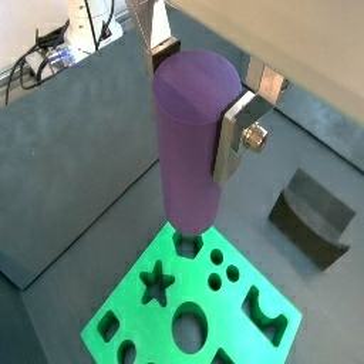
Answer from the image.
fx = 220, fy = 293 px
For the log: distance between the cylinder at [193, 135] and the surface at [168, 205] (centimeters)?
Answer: Around 7 centimeters.
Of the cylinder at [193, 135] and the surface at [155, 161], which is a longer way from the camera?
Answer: The surface at [155, 161].
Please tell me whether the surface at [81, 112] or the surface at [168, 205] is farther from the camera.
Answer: The surface at [81, 112].
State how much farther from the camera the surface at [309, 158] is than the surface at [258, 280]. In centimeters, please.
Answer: Around 17 centimeters.
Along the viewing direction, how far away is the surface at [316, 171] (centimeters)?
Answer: Around 50 centimeters.
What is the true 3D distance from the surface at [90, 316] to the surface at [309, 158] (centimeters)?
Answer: Around 52 centimeters.
